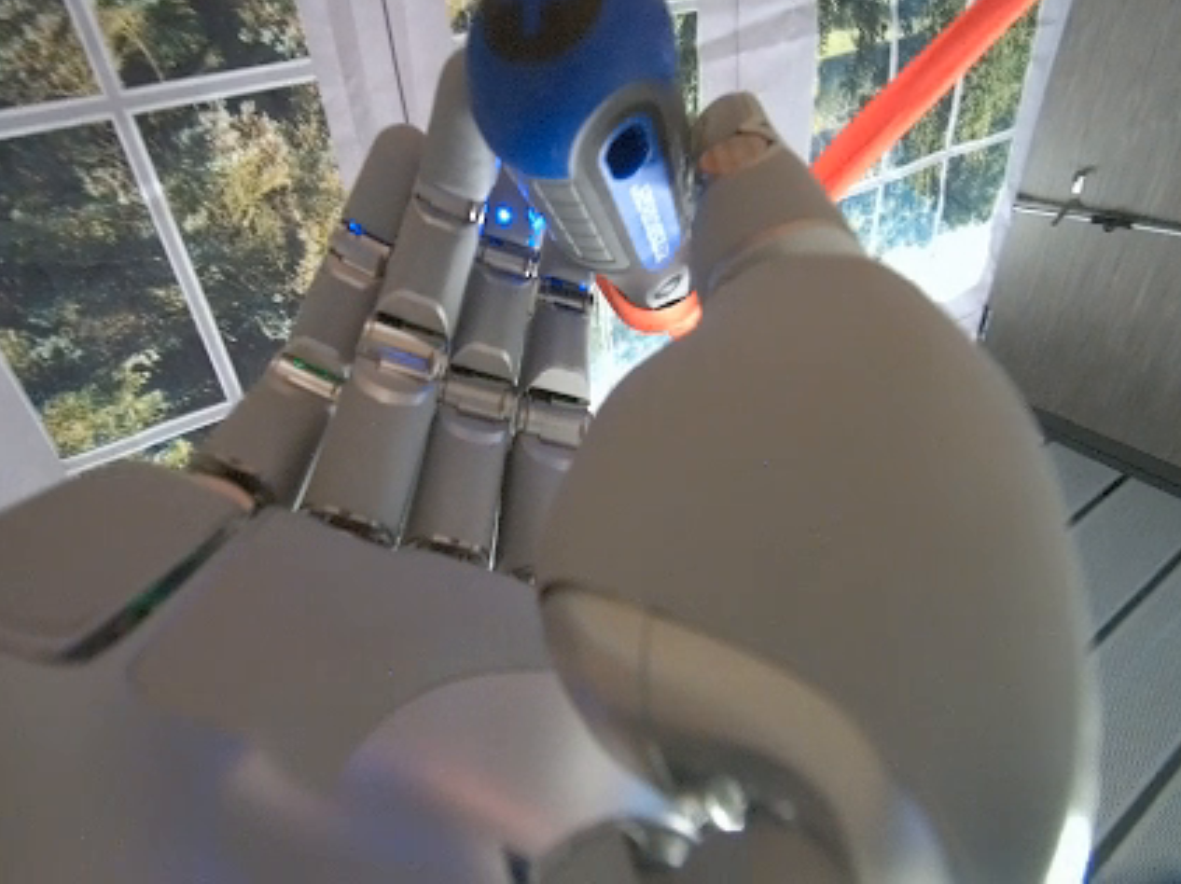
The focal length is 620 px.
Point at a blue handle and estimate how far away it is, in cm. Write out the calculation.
Position in the image: (577, 113)
Edge pixels: (486, 138), (683, 112)
Span in pixels = √((683 - 486)² + (138 - 112)²) = 199 px
Real span ≈ 2.9 cm
Distance = focal length × real span / span in pixels = 620 × 2.9 / 199 = 9.0 cm
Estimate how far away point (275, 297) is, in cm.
45.6
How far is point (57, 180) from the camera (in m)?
0.368
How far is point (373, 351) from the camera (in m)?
0.112
